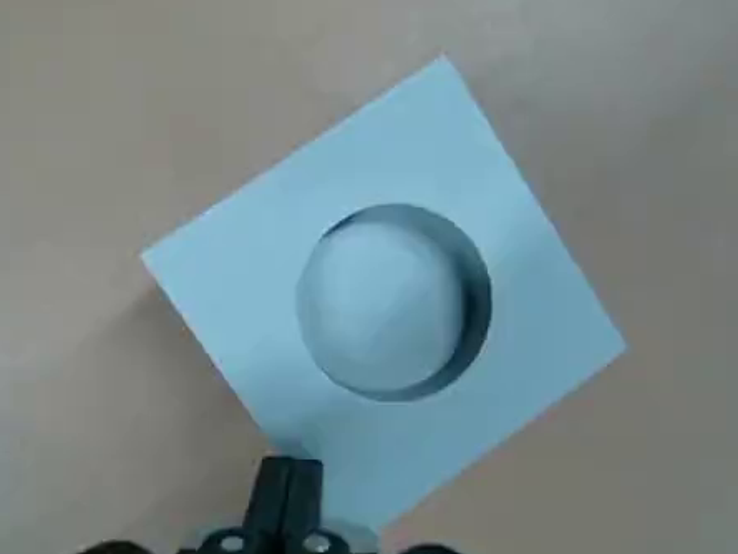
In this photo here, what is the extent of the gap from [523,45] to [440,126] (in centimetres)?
11.0

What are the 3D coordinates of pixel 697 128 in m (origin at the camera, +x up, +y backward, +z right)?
(0.059, -0.261, 0.130)

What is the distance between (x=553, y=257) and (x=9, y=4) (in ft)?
0.665

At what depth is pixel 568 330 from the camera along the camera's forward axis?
169mm

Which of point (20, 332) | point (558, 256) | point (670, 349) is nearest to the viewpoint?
point (558, 256)

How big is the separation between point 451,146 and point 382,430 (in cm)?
7.3

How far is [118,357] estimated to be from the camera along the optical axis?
0.229 meters

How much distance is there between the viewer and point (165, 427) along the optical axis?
0.233 metres

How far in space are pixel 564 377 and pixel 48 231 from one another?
179 mm

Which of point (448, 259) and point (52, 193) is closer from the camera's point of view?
point (448, 259)

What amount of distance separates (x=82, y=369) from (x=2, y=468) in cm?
4.6

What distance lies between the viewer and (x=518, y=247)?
0.166 meters

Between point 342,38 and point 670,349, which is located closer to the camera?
point 342,38

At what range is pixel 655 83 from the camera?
0.847 feet

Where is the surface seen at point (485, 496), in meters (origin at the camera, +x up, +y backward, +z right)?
(-0.086, -0.253, 0.045)

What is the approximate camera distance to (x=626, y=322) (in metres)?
0.259

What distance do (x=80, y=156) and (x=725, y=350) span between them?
26.1 centimetres

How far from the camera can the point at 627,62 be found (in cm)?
25.6

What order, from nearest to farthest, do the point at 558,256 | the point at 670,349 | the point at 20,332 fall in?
the point at 558,256 → the point at 20,332 → the point at 670,349

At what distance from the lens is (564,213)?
0.254 meters

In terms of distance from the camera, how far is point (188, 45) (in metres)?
0.229

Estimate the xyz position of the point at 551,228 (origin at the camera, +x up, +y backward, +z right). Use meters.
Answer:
(0.012, -0.167, 0.046)
